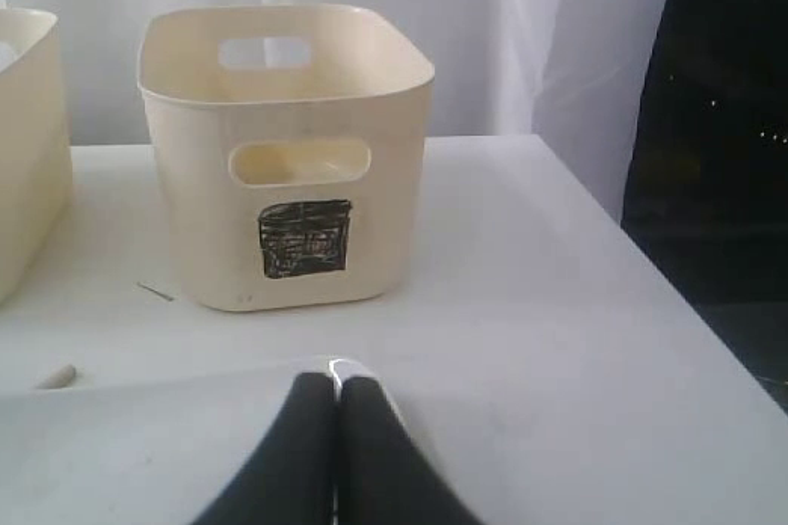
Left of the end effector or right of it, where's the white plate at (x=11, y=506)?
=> left
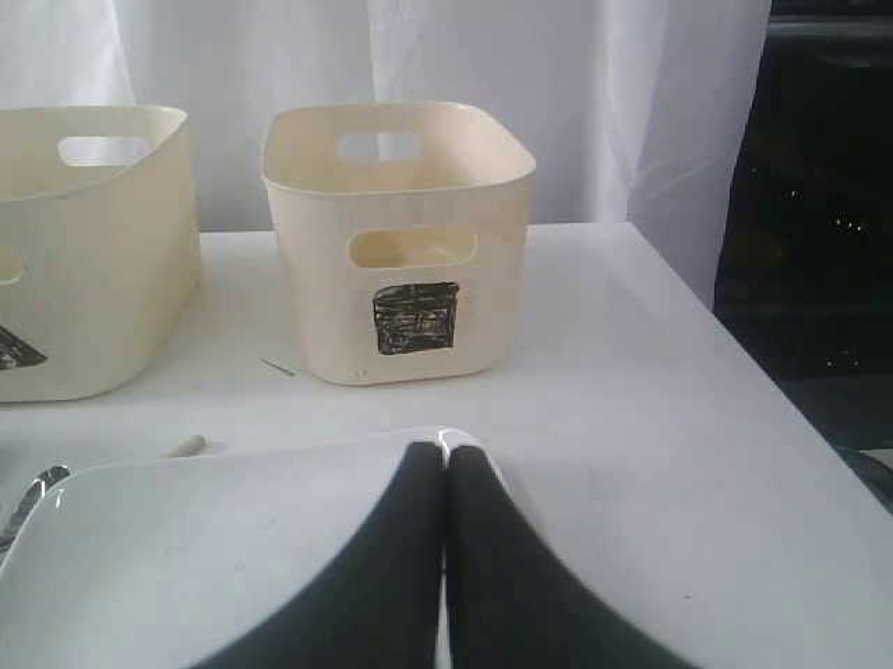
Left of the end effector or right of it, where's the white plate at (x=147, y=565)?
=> left
